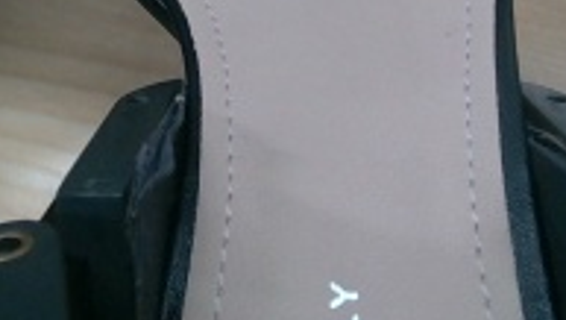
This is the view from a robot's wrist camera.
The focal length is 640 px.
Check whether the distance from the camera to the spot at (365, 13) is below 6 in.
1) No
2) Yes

2) Yes

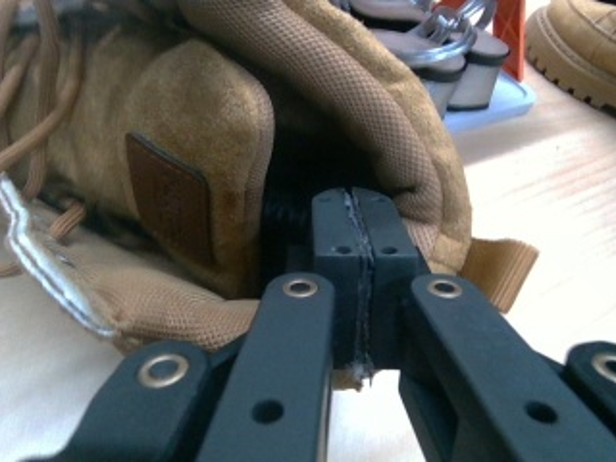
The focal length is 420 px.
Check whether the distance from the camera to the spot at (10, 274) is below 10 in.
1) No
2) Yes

2) Yes

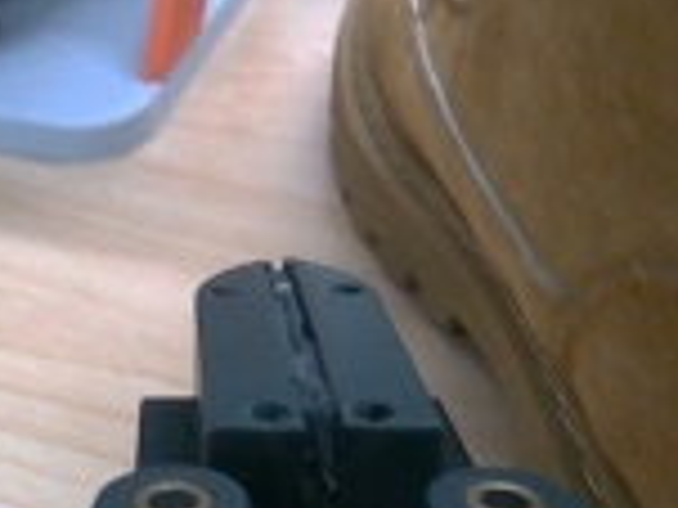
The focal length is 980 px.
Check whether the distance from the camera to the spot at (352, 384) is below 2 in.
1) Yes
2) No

2) No

